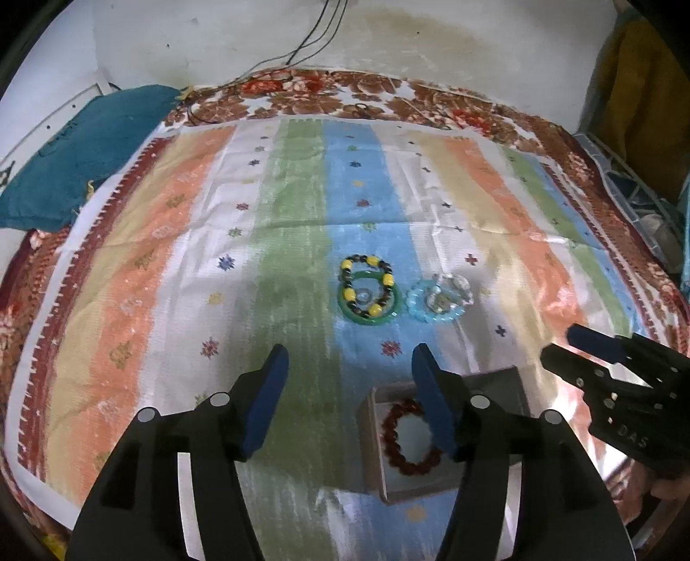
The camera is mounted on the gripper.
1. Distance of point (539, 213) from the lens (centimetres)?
About 46.5 cm.
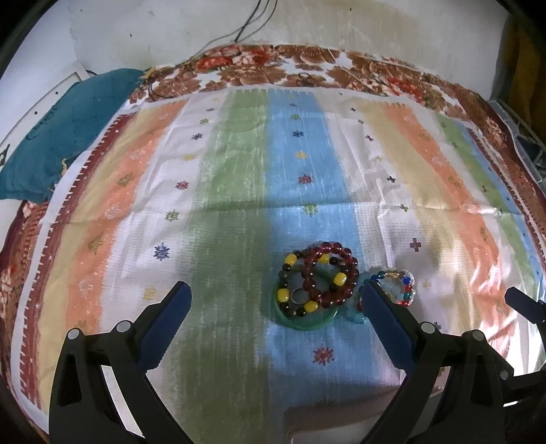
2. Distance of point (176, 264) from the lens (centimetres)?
About 22.5 cm.
